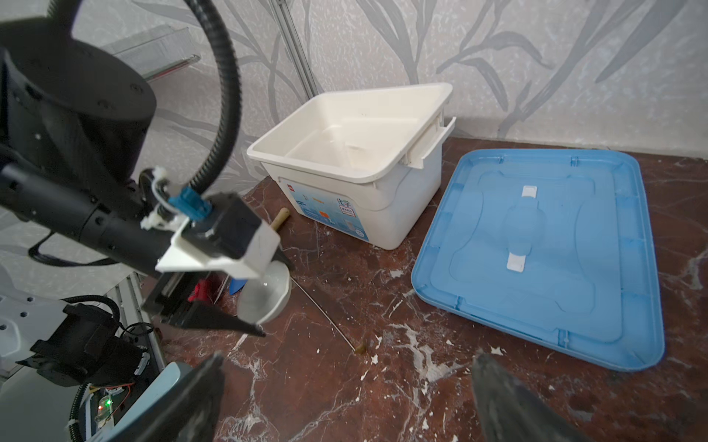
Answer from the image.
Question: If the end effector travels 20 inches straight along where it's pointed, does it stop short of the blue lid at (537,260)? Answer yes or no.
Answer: No

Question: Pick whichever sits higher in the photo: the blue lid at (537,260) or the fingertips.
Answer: The blue lid at (537,260)

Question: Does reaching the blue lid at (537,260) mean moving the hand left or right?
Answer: Right

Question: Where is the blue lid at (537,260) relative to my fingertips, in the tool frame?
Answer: Right by 10.2 inches, down by 4.1 inches, forward by 8.3 inches

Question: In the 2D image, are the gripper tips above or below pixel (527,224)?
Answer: Below

